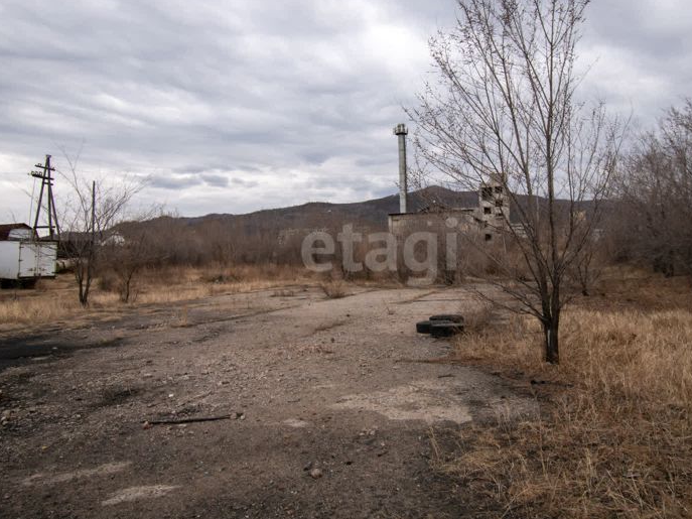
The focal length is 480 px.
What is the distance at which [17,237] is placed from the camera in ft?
85.1

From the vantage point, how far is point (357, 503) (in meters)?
2.88

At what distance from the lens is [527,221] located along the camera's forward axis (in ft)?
18.3

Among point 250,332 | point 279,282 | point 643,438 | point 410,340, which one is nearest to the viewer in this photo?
point 643,438

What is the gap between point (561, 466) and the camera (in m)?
3.04

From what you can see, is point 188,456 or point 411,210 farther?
point 411,210

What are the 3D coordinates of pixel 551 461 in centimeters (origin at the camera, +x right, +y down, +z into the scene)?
(137, 134, 314)

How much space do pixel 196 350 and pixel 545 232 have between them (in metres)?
5.57

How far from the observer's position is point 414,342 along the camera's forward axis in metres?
7.95

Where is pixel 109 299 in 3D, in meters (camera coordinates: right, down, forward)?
(-8.02, 1.37, 17.15)

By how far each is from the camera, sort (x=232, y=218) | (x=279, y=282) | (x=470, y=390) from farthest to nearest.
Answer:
(x=232, y=218), (x=279, y=282), (x=470, y=390)

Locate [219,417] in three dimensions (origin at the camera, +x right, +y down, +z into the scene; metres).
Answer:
(-1.14, 1.44, 4.53)

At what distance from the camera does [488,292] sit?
1452 cm

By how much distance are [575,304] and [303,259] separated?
2221cm

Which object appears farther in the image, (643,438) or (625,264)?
(625,264)

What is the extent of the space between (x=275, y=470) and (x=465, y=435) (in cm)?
145

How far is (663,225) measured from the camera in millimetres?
15323

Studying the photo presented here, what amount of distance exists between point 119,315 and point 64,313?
1476 mm

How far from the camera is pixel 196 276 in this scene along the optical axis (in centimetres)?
3053

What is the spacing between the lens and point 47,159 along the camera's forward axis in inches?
1232

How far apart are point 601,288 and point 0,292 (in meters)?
23.6

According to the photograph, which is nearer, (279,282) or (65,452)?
(65,452)

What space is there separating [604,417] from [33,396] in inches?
227
